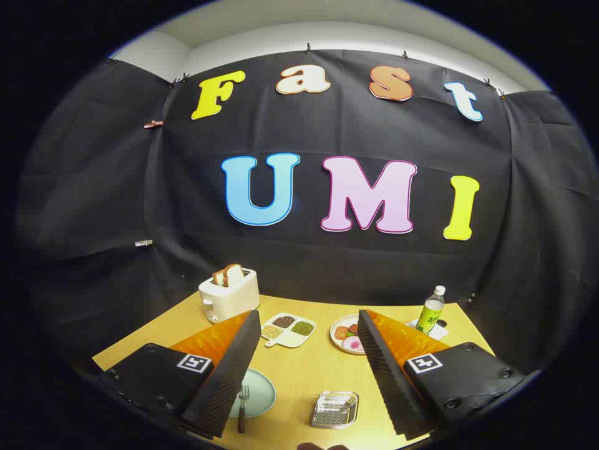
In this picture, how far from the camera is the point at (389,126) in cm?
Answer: Depth: 64.1 centimetres.
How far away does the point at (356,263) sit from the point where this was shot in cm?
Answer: Its depth is about 74.4 centimetres.
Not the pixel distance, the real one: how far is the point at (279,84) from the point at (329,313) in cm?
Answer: ~111.4 centimetres
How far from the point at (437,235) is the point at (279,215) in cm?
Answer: Roughly 62.0 centimetres in a straight line.
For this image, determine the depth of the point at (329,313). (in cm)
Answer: I'd say 69.8 centimetres.
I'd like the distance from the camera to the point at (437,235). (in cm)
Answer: Approximately 65.9 centimetres.
